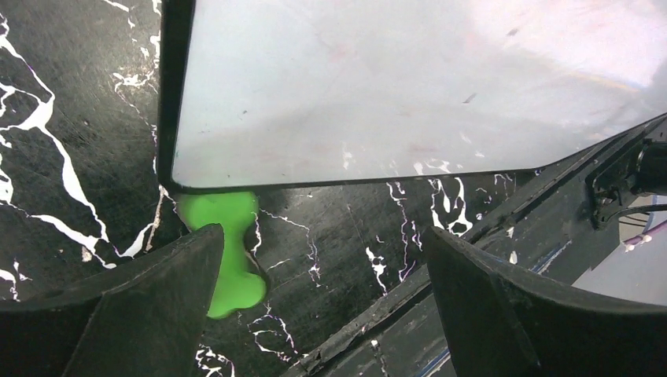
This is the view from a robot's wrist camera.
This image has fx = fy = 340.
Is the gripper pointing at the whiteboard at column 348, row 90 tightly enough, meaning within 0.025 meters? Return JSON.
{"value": false}
